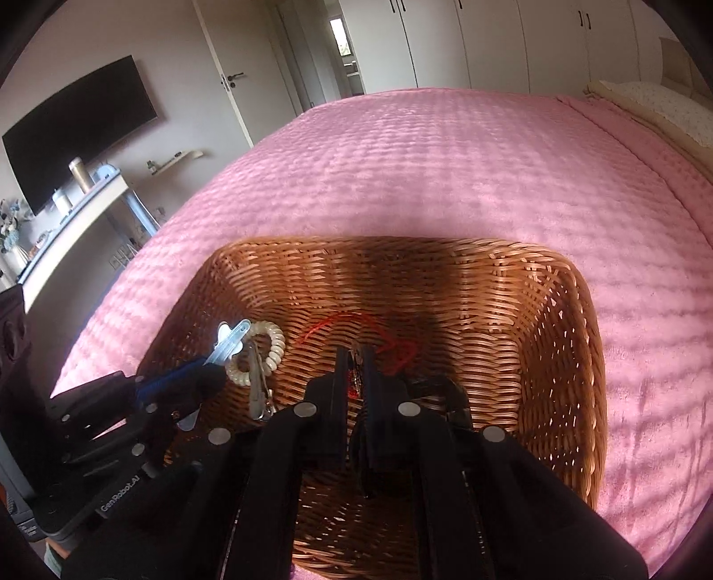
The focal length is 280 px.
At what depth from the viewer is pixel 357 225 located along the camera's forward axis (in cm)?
30.1

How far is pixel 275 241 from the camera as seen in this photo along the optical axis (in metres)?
0.21

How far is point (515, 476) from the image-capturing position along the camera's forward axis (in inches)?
1.95

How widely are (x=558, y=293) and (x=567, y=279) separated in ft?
0.04

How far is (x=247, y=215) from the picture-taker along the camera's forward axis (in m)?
0.39

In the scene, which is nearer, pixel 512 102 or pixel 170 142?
pixel 512 102

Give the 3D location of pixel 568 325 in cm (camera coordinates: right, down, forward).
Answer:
(11.6, 1.9, 11.6)

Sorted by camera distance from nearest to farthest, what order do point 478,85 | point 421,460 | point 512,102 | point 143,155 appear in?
point 421,460
point 512,102
point 143,155
point 478,85

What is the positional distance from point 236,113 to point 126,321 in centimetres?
204.5

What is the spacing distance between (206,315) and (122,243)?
1.53m

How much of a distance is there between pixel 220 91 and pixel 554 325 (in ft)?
7.61

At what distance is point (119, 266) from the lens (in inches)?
44.41

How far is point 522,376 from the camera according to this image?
0.481ft

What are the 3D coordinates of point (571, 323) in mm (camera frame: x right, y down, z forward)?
(116, 18, 114)

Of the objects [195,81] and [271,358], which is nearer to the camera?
[271,358]

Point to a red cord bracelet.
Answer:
(391, 348)

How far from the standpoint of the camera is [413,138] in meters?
0.46

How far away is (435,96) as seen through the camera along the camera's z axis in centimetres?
74.0
